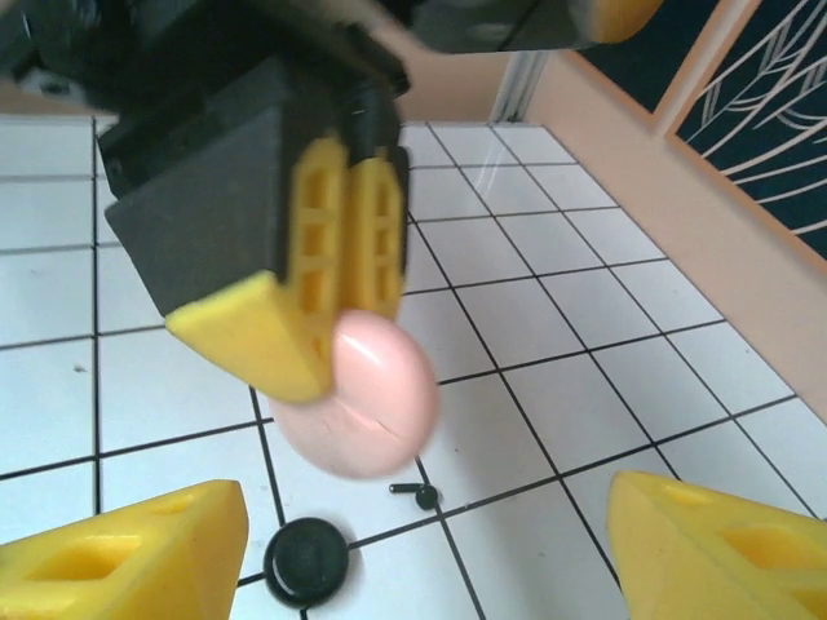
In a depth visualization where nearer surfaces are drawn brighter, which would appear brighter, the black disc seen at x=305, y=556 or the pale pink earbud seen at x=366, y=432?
The pale pink earbud.
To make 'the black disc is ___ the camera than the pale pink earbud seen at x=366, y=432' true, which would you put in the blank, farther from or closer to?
Farther from.
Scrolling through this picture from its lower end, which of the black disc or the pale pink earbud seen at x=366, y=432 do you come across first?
The black disc.
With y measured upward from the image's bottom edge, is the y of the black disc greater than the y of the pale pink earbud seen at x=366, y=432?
No.
